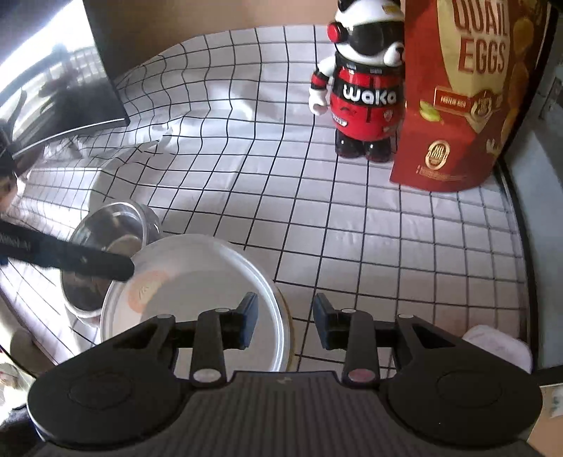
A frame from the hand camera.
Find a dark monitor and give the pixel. column 102, row 70
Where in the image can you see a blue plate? I can't see the blue plate here.
